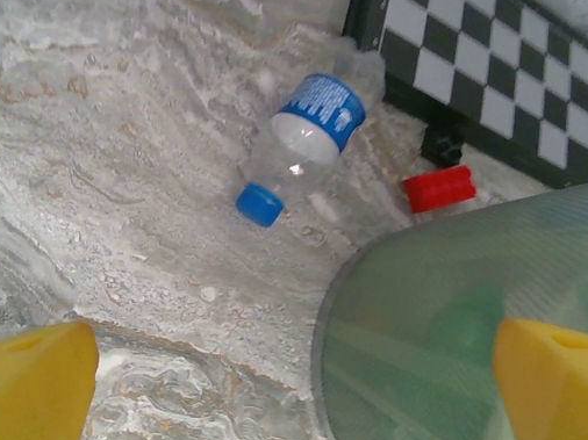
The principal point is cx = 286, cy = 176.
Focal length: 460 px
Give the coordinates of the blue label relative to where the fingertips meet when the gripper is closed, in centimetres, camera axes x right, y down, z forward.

(2.5, -8.9, 23.1)

